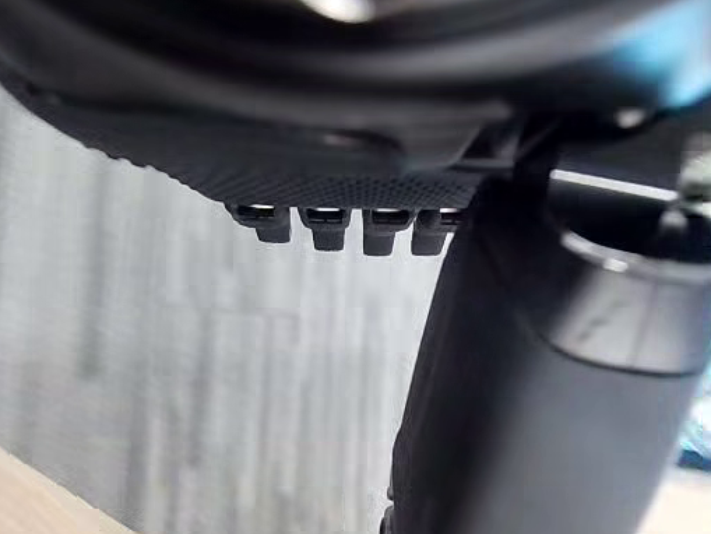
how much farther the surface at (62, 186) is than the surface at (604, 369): 0.553 meters
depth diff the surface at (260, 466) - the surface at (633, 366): 0.783 meters
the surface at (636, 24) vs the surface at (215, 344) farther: The surface at (215, 344)
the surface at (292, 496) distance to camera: 0.882 meters
